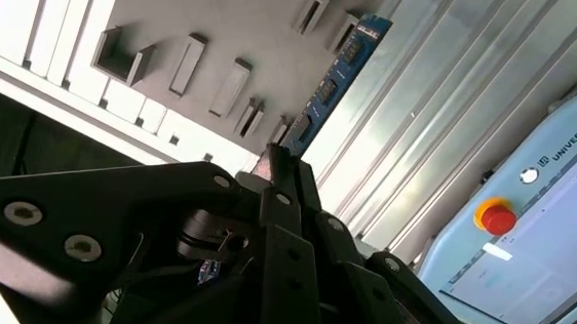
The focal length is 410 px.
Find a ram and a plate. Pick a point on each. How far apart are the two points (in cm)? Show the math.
Ram: at (342, 72), depth ≈ 16.6 cm
Plate: at (236, 14), depth ≈ 36.0 cm
Difference across the image ≈ 12.6 cm
Depth difference = 36.0 − 16.6 = 19.4 cm
Straight-line distance = √(difference across the image² + depth difference²) = √(12.6² + 19.4²) = 23.1 cm
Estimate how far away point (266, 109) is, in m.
0.40
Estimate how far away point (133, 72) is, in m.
0.35
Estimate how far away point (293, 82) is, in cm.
38.8
